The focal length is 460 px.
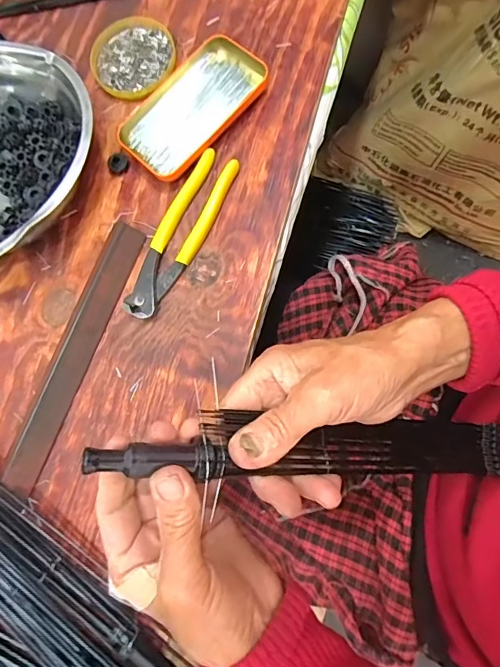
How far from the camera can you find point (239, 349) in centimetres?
39.7

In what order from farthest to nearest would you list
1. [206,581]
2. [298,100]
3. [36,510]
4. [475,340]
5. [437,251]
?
[437,251] → [298,100] → [36,510] → [475,340] → [206,581]

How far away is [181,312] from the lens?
409 millimetres

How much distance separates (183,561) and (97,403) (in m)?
0.206

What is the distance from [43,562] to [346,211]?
3.007ft

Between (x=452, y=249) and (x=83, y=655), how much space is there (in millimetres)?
1124

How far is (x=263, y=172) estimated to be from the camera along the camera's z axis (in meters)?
0.426

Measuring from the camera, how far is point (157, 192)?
432mm

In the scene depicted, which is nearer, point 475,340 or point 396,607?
point 475,340

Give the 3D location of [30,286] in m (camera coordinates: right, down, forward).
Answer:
(-0.205, -0.045, 0.432)

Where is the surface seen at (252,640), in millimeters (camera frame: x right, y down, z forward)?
(1, 157, 240)

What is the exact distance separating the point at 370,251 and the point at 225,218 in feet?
2.252

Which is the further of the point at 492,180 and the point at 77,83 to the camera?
the point at 492,180

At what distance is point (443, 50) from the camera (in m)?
0.922

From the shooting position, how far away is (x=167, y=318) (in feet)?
1.343

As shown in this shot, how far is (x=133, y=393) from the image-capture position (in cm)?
40.1

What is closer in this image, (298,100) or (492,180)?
(298,100)

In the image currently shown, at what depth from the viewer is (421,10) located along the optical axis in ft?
2.847

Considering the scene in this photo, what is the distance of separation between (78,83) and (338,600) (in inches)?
21.69

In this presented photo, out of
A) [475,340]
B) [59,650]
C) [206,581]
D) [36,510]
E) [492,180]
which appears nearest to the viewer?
[206,581]

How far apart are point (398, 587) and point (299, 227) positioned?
759mm

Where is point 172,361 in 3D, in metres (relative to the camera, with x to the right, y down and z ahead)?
(-0.067, 0.024, 0.402)

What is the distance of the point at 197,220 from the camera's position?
419mm
